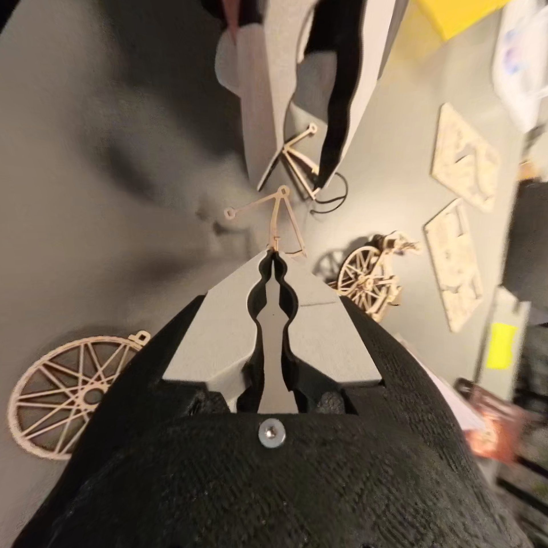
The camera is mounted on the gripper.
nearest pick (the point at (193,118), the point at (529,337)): The point at (193,118).
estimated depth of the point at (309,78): 0.149 meters.
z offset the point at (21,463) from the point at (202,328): 0.035 meters.
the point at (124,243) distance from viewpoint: 0.134 meters.
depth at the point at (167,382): 0.065 meters.
